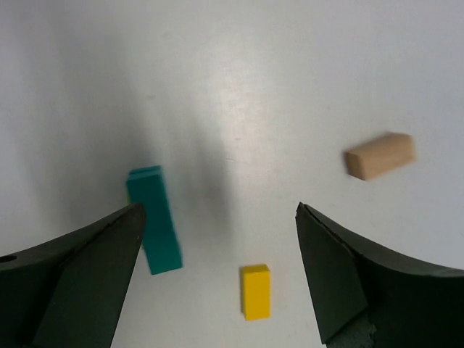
Tapping the yellow block at (255, 275) on its left side as the camera sees it: will that move the yellow block at (255, 275) away from the tan block at (390, 151)?
No
To bring the longer teal block at (146, 181) into the middle of the view after focusing on the tan block at (390, 151), should I tell the operator to pan left or right?
Left
Scrolling through this picture from its lower end, which of the longer teal block at (146, 181) or the yellow block at (255, 275) do you come across first?
The yellow block
If some code reports x(the longer teal block at (146, 181)) < x(the yellow block at (255, 275)) for this photo, which way across the image, right or left, does its x-axis run?
Right
In top-left-origin pixel coordinates, is the y of the yellow block at (255, 275) minus the y of the tan block at (390, 151) negative or positive?
Positive
